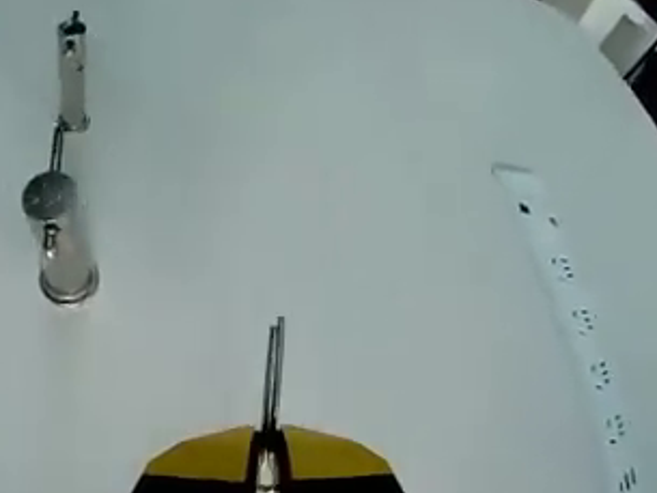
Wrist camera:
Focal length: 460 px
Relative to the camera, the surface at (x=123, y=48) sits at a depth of 25.6 cm.
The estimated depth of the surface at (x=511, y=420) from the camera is 23.5 cm.
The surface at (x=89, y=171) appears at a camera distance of 20.5 cm.
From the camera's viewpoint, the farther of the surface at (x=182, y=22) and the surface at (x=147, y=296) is the surface at (x=182, y=22).
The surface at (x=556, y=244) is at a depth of 33.3 cm.
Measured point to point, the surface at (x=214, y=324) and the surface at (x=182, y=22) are 22.6 cm apart.
